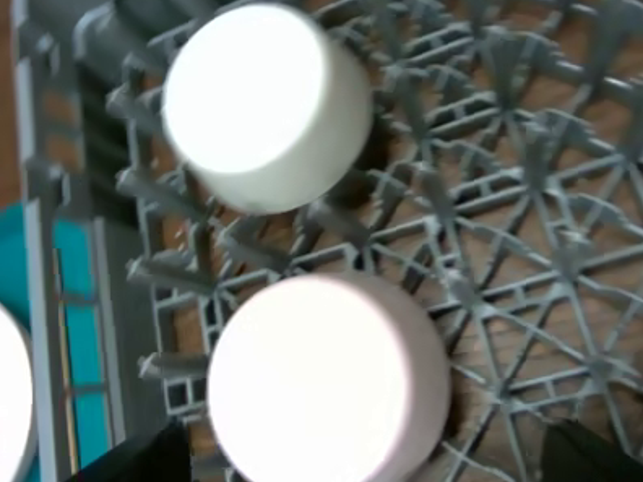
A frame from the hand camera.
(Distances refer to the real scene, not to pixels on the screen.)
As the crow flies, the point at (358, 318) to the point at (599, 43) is 0.19 meters.
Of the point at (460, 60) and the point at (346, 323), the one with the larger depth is the point at (460, 60).
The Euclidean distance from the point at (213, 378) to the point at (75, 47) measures 0.27 meters.
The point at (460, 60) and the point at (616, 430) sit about 0.23 meters from each other.
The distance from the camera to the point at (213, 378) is 0.25 meters.
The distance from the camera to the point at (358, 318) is 0.23 meters.
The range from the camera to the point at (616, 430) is 0.25 meters.
